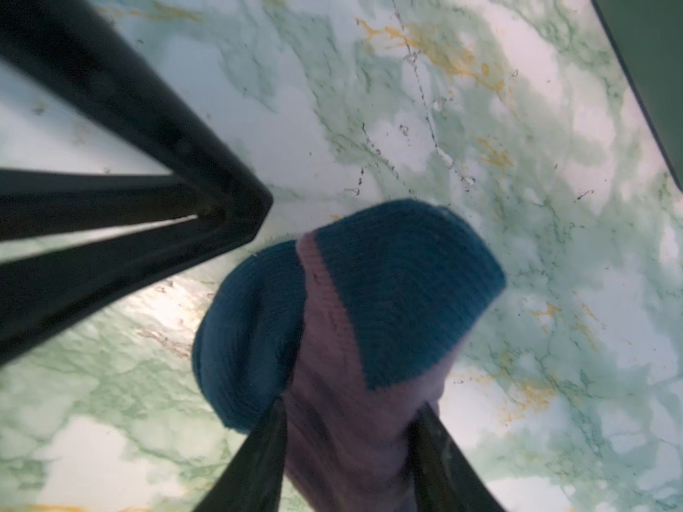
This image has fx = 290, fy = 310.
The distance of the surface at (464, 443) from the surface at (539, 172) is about 5.7 inches.
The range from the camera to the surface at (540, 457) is 7.0 inches.
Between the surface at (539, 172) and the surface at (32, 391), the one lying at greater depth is the surface at (539, 172).
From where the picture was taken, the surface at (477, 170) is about 5.5 inches away.
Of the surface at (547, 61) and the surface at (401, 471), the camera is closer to the surface at (401, 471).
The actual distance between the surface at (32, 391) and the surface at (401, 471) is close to 5.3 inches.
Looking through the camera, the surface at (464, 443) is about 6.4 inches away.
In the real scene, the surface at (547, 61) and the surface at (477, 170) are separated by 2.5 inches, point to point.
